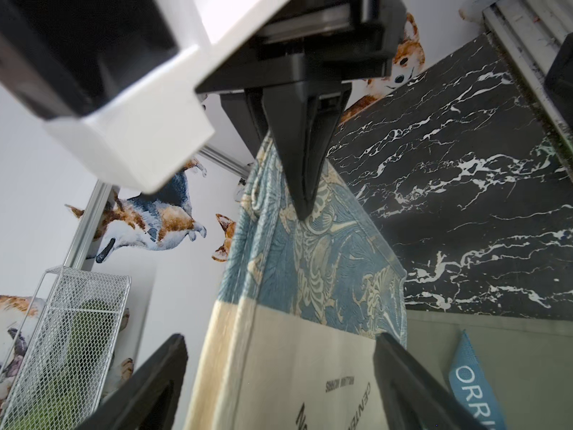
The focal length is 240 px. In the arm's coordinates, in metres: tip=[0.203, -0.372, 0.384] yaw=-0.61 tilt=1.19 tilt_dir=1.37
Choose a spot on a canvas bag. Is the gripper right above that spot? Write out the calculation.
Canvas bag: at (303, 290)
Going straight down, the gripper lands at: (472, 360)
Error right in the picture ≈ -0.010 m
Error up in the picture ≈ 0.026 m
Picture right, in the arm's axes = (cos(yaw), sin(yaw)) = (cos(-0.61), sin(-0.61)) = (0.820, -0.573)
Picture up, in the arm's axes = (-sin(yaw), cos(yaw)) = (0.573, 0.820)
Move = error right × picture right + error up × picture up = -0.010 × (0.820, -0.573) + 0.026 × (0.573, 0.820) = (0.007, 0.027) m
Target = tip + move = (0.203, -0.372) + (0.007, 0.027) = (0.210, -0.345) m
Length of the move = √(0.007² + 0.027²) = 0.028 m
Lined up (within 0.02 m)? 0.028 ≥ 0.02, so no
